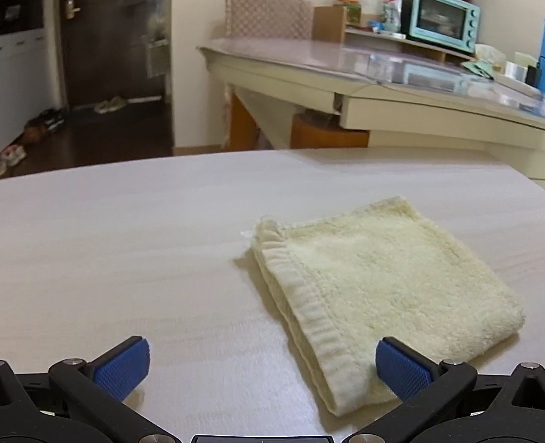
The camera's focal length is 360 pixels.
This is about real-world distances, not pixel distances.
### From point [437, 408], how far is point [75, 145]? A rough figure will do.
261 centimeters

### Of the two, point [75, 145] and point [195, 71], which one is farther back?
Point [75, 145]

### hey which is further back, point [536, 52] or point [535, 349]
Point [536, 52]

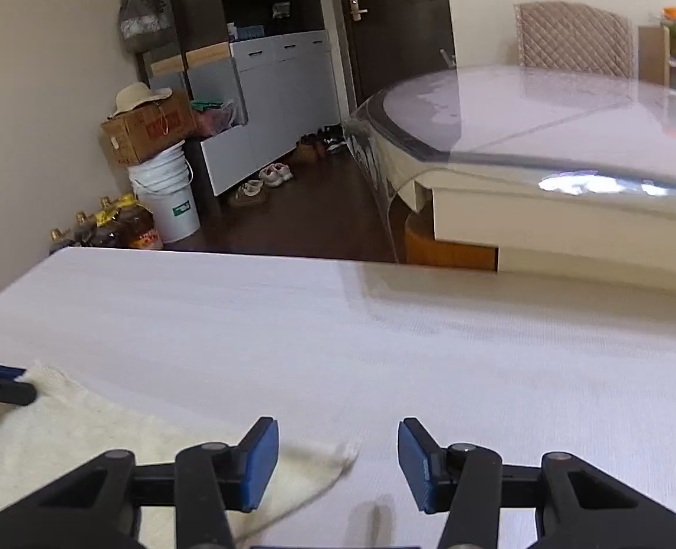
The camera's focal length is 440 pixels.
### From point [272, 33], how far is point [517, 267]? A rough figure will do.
323 centimeters

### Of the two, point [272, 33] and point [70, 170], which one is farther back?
Point [272, 33]

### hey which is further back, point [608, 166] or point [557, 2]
Point [557, 2]

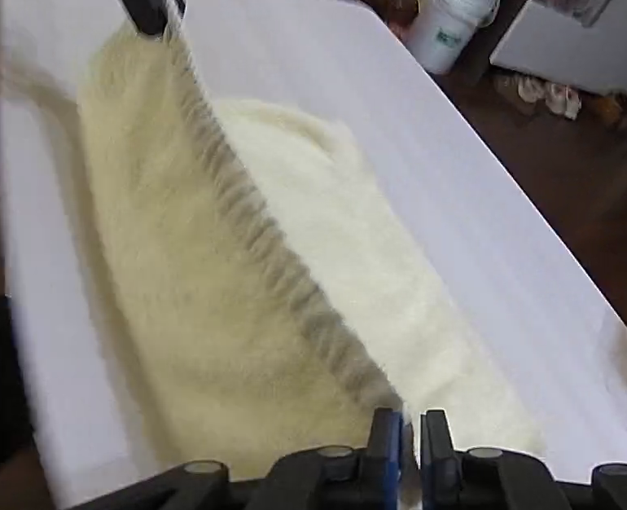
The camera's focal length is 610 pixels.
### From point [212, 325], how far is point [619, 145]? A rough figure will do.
287 centimeters

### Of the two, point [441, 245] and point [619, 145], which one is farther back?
Point [619, 145]

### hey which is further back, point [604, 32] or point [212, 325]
Point [604, 32]

